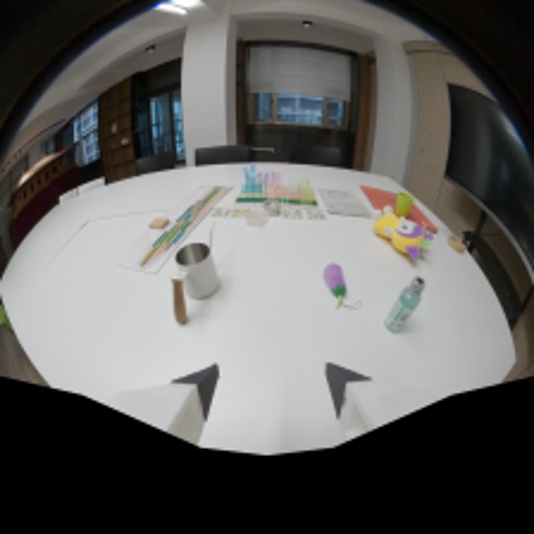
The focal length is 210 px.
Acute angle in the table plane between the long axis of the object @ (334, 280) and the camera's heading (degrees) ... 15°
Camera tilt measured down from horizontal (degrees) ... 41°
